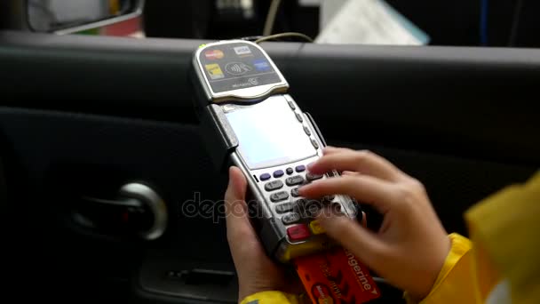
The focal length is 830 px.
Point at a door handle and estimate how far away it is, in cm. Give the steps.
Location: (124, 213)
Opposite edges: (72, 214), (167, 212)
Apparent size = √((167 - 72)² + (214 - 212)²) = 95 px
Actual size ≈ 9.7 cm
Depth = focal length · actual size / apparent size = 830 · 9.7 / 95 = 84.7 cm
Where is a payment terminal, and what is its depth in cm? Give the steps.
Location: (263, 143)
Opposite edges: (217, 42), (314, 252)
Apparent size = √((314 - 217)² + (252 - 42)²) = 231 px
Actual size ≈ 20.2 cm
Depth = focal length · actual size / apparent size = 830 · 20.2 / 231 = 72.6 cm
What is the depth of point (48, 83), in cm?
82.9
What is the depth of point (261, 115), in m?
0.748
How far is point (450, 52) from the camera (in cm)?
76.3
